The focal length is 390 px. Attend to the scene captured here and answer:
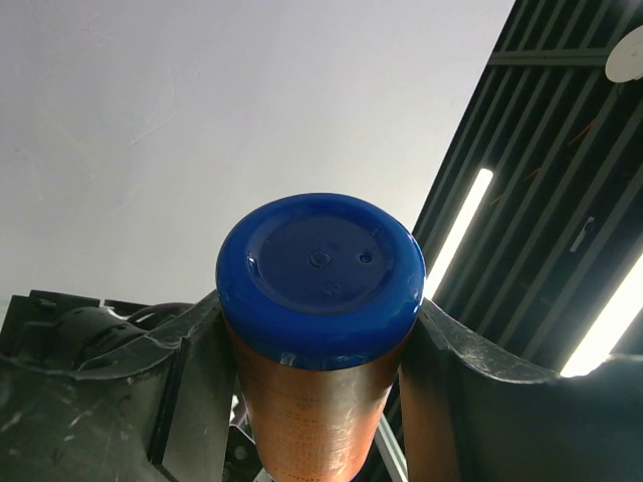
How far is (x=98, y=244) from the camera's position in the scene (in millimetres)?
744

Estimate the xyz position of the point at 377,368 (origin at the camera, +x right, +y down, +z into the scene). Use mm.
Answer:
(14, 32, 102)

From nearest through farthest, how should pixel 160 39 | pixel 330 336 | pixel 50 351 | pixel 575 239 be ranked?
pixel 330 336, pixel 50 351, pixel 160 39, pixel 575 239

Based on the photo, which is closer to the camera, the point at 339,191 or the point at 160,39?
the point at 160,39

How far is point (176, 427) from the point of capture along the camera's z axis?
0.247ft

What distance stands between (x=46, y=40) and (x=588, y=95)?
2.494 metres

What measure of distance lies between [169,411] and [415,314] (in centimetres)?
6.1

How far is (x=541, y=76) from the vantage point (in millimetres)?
2510

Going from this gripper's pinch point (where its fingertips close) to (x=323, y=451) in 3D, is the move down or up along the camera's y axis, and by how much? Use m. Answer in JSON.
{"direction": "down", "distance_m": 0.051}

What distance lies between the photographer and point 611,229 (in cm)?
186.7

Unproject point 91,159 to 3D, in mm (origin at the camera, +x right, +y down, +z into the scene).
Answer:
(-400, -145, 680)

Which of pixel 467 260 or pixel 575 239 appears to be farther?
pixel 467 260

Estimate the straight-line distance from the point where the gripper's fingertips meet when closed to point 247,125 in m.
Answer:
0.634

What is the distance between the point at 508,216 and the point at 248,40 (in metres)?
2.362

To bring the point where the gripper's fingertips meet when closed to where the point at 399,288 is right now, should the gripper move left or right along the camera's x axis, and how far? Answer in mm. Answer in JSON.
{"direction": "right", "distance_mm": 22}

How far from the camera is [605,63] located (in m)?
2.116

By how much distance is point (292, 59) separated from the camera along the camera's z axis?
0.697m

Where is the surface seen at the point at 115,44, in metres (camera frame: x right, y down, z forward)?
(-0.328, -0.314, 0.618)

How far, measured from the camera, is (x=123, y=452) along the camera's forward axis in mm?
61

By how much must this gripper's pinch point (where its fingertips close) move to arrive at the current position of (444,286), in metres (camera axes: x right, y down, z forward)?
(0.913, 0.311, 2.768)

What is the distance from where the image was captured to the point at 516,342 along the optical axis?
7.615ft

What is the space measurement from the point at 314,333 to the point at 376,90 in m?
0.748

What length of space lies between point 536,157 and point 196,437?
2.793 metres

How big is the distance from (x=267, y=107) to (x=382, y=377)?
685mm

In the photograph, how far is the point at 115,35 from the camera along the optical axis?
0.613 meters

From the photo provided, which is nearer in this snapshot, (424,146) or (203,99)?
(203,99)

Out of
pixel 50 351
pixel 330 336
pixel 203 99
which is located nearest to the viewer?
pixel 330 336
